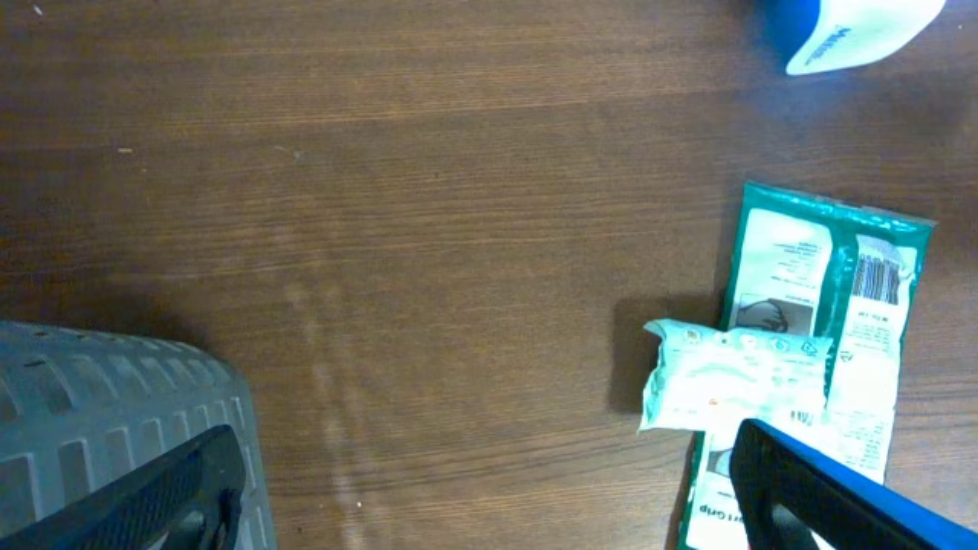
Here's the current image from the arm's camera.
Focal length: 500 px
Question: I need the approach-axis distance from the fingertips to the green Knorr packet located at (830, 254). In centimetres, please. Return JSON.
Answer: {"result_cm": 25.6}

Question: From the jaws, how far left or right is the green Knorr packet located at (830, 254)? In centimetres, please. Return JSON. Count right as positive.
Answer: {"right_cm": 24.6}

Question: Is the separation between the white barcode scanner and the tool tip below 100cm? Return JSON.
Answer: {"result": true}

